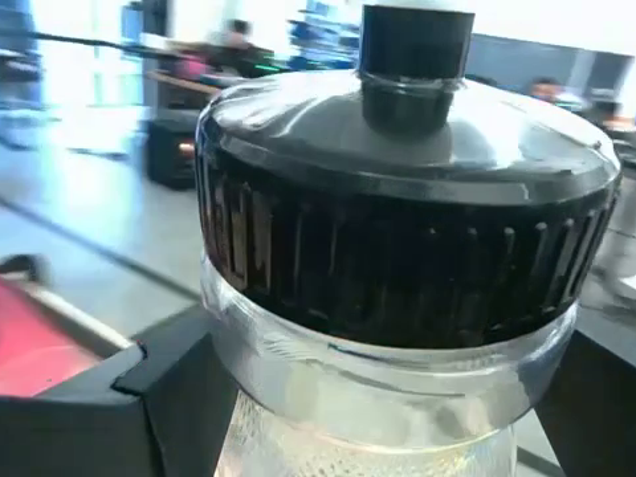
To fit around the ribbed black cap, the fingers should spread 1.6 in.
The ribbed black cap sits 2.2 in from the camera.
Physically, the ribbed black cap is about 2.4 in in length.
